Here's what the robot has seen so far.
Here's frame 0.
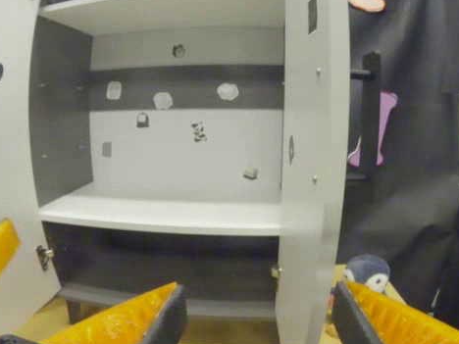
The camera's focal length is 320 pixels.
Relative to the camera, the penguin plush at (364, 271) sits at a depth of 0.560 m.
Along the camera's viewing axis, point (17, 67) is 0.433 m out.
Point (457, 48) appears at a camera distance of 0.767 m.
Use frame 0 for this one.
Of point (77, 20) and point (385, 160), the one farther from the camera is point (385, 160).
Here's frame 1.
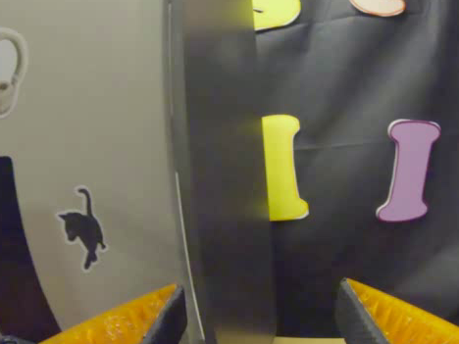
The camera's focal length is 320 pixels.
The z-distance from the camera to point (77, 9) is 0.172 m.
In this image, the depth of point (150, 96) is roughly 0.257 m.
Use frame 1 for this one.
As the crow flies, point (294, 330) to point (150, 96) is 0.867 m.
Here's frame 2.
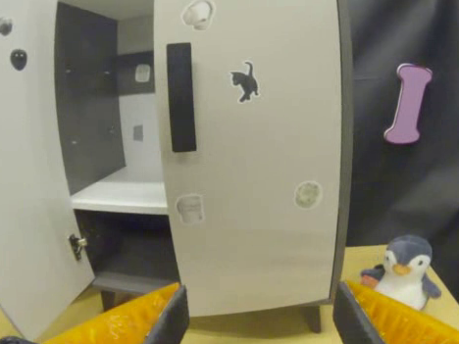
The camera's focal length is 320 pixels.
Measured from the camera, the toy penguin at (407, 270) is 0.516 m away.
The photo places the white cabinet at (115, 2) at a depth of 0.535 m.
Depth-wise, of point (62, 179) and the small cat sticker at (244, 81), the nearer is the small cat sticker at (244, 81).
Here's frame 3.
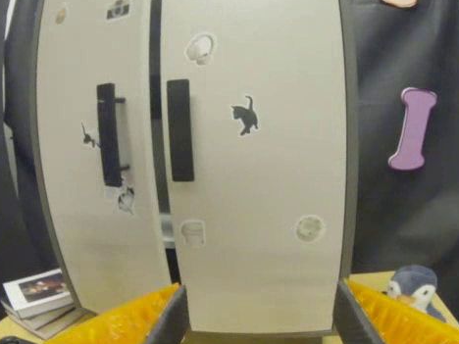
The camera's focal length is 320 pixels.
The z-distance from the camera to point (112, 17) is 0.376 m.
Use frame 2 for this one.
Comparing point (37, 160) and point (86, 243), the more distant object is point (86, 243).
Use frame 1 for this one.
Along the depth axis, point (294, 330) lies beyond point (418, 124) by 0.166 m.
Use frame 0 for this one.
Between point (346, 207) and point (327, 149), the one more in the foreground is point (327, 149).
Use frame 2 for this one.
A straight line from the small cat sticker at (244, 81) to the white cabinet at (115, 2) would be 0.394 m long.
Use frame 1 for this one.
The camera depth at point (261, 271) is 0.500 m.
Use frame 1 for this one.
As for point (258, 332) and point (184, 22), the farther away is point (258, 332).
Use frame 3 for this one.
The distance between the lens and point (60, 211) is 0.491 m.
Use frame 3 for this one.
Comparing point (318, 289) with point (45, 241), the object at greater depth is point (45, 241).
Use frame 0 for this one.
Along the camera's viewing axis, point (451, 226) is 0.977 m out.
